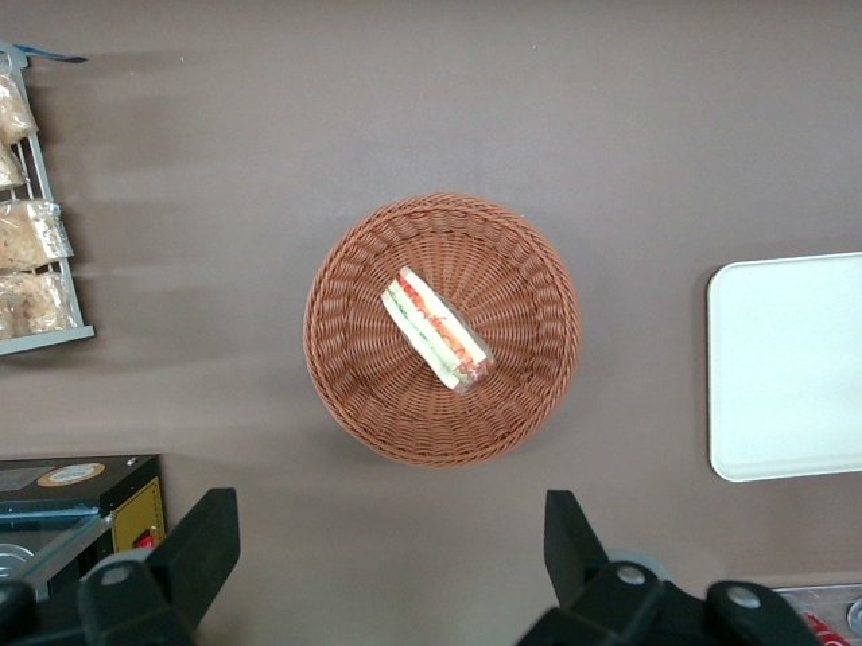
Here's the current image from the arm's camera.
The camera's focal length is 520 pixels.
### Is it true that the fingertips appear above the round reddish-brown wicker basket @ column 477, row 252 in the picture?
no

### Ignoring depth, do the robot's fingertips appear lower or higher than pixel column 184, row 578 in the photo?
higher

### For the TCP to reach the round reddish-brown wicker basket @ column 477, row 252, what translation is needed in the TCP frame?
right 6.3 centimeters, up 6.8 centimeters and forward 43.9 centimeters

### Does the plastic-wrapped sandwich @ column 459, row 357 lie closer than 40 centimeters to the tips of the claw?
yes

